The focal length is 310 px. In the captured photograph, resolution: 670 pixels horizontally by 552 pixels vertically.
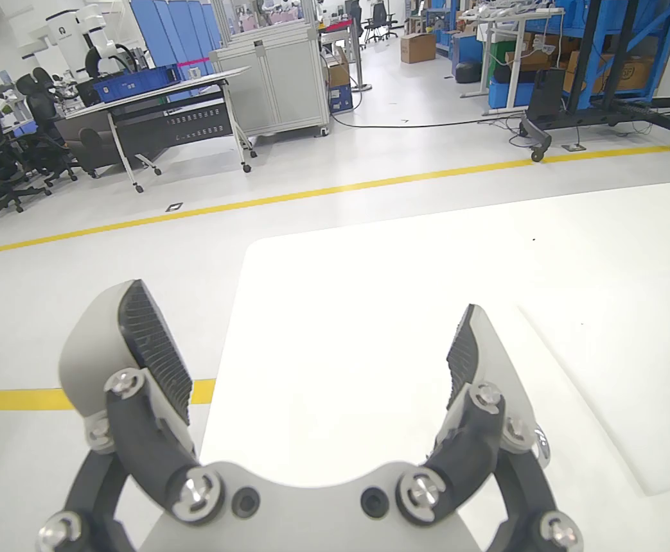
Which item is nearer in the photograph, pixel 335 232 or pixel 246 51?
pixel 335 232

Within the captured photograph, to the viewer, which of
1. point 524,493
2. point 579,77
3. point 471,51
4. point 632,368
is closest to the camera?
point 524,493

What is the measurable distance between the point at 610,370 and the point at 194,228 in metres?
2.288

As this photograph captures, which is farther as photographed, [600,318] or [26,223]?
[26,223]

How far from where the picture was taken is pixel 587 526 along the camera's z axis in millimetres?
200

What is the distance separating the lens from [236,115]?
307.3 cm

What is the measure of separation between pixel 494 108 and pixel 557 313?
10.996 feet

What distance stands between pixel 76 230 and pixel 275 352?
9.925 feet

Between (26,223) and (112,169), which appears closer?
(26,223)

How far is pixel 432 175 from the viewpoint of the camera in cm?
221.7

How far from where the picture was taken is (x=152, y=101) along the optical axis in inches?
105.04

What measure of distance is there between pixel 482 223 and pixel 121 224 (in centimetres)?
275.7

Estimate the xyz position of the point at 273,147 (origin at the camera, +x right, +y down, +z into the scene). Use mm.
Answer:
(-620, -1308, 3130)

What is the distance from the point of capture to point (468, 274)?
0.391 metres

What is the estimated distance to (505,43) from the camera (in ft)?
9.621

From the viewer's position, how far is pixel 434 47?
5.237 m

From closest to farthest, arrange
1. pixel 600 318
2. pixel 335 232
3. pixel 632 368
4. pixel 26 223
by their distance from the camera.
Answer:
1. pixel 632 368
2. pixel 600 318
3. pixel 335 232
4. pixel 26 223

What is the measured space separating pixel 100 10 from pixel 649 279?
14.817 feet

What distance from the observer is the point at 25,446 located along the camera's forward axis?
1.028 meters

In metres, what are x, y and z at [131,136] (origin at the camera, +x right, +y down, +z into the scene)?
(-1.899, -1.310, 2.744)

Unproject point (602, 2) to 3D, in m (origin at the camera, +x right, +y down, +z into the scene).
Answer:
(1.702, -1.738, 1.853)

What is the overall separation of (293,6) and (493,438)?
3.627m

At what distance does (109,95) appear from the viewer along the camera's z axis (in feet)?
8.184
